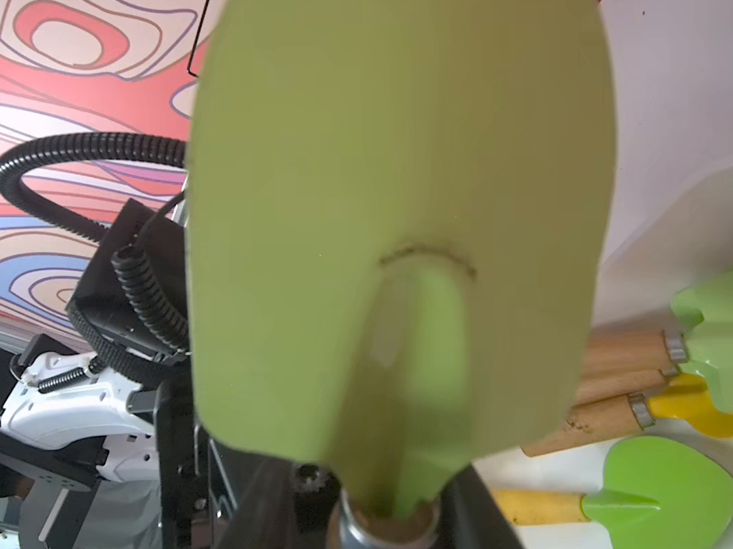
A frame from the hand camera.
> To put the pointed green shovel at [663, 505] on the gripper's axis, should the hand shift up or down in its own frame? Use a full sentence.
In the gripper frame, pointing straight at the pointed green shovel at [663, 505] requires the gripper to move down.
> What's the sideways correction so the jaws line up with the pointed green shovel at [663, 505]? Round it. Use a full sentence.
Measured left/right from the fingertips, the pointed green shovel at [663, 505] sits 18 cm right.
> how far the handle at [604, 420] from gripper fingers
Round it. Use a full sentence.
The distance from the fingertips to the handle at [604, 420] is 27 cm.
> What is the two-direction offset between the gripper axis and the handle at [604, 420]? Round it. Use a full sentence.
The sideways and vertical offset from the gripper's axis to the handle at [604, 420] is 16 cm right and 16 cm down.
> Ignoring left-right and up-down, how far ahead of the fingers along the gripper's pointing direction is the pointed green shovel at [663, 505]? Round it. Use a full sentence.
Along where the gripper points, the separation between its tips and the pointed green shovel at [663, 505] is 11 cm.
